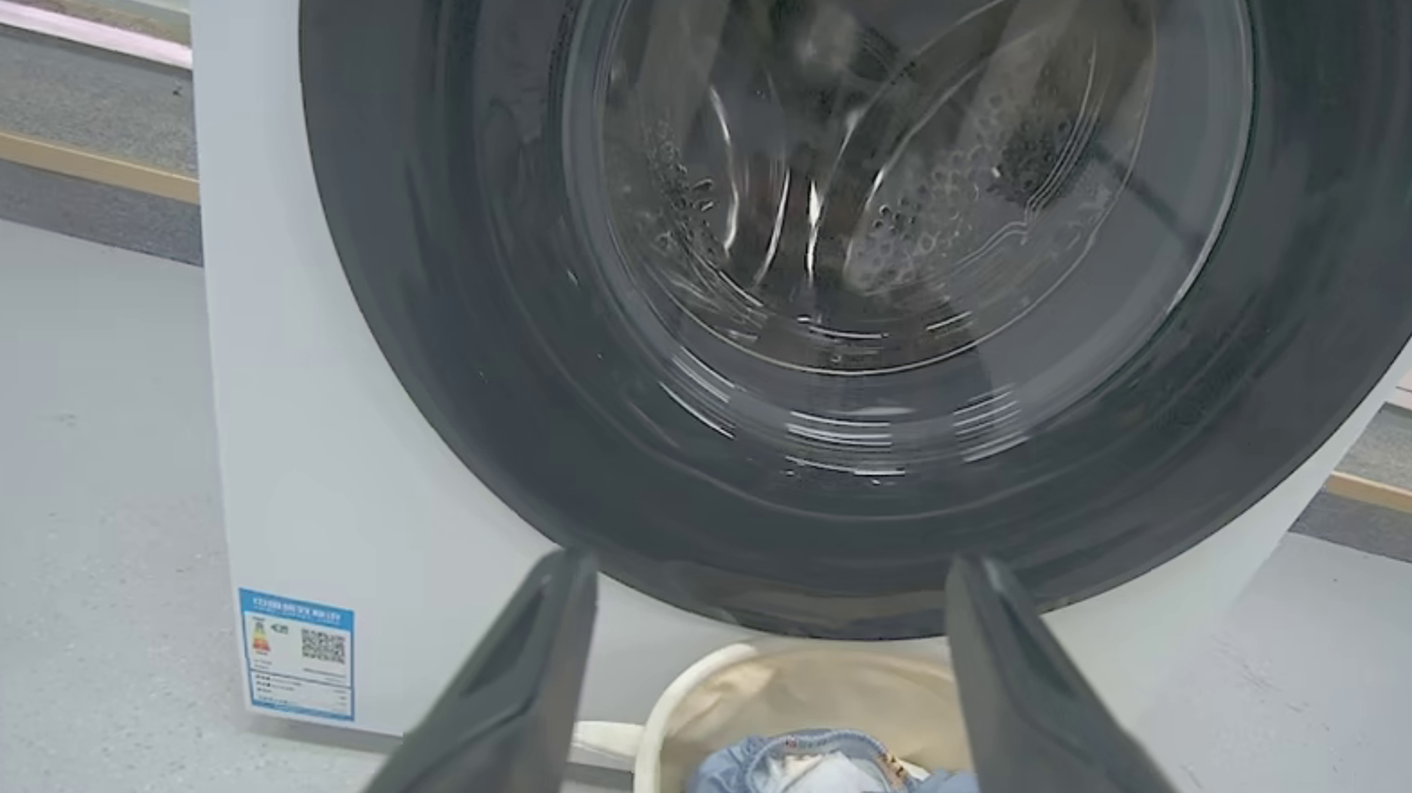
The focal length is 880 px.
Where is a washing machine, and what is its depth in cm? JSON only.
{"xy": [857, 214], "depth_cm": 44.4}
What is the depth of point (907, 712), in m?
0.582
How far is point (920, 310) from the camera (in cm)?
47.1
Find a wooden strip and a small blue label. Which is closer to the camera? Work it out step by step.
Wooden strip: at (162, 187), depth ≈ 103.3 cm
Small blue label: at (297, 637), depth ≈ 53.7 cm
Comparison: 53.7 < 103.3
Closer to the camera: small blue label
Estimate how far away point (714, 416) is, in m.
0.457
